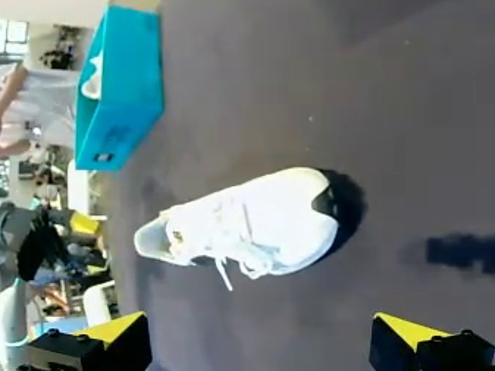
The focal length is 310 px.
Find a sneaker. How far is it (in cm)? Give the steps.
Location: (250, 226)
Endpoints: (233, 187), (263, 276)
Size in pixels = √((263 − 233)² + (276 − 187)²) = 94 px
True size ≈ 9.5 cm
Distance = focal length × true size ÷ size in pixels = 310 × 9.5 ÷ 94 = 31.3 cm
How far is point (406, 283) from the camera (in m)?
0.248
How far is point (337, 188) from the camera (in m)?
0.302
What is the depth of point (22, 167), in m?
6.134
